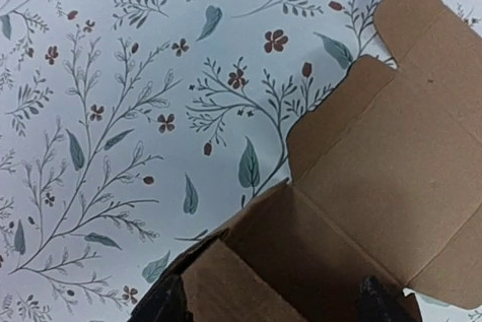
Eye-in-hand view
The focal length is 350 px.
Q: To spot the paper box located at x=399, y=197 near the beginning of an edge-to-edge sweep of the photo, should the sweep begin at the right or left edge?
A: Right.
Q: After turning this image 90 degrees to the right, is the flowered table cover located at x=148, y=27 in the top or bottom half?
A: Top.
